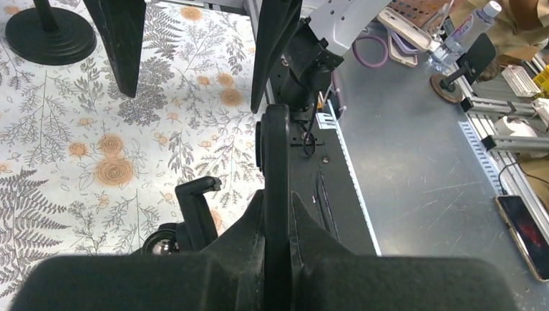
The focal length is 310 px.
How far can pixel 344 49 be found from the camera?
1.449 feet

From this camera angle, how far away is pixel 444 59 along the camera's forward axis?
0.790m

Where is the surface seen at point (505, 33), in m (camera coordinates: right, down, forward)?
(0.803, -0.424, 1.033)

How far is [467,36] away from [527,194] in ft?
1.259

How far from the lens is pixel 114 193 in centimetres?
39.8

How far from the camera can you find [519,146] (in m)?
0.704

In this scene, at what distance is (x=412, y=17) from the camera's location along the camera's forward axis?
2.733ft

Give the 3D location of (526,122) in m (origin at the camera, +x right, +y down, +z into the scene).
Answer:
(0.679, -0.088, 0.798)

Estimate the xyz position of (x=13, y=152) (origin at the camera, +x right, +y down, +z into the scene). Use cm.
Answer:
(-32.1, -0.3, 38.6)

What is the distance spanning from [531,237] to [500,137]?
0.754 feet

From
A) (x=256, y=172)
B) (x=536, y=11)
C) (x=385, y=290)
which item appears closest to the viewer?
(x=385, y=290)

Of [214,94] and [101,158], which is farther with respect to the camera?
[214,94]

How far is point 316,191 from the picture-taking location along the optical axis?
48.8 cm

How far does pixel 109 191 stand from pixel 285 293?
379mm

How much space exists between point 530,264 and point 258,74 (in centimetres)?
64.1

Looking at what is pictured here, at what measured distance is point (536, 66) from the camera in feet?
9.404

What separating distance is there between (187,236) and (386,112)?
1.821 ft

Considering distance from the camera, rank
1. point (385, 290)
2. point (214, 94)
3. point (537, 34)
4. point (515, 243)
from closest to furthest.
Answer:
point (385, 290)
point (214, 94)
point (515, 243)
point (537, 34)

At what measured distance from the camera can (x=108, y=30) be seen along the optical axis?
19.0 centimetres

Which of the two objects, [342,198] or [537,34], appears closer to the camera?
[342,198]

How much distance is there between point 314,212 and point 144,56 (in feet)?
1.256

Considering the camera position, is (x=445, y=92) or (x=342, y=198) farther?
(x=445, y=92)

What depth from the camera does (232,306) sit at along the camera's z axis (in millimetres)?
51
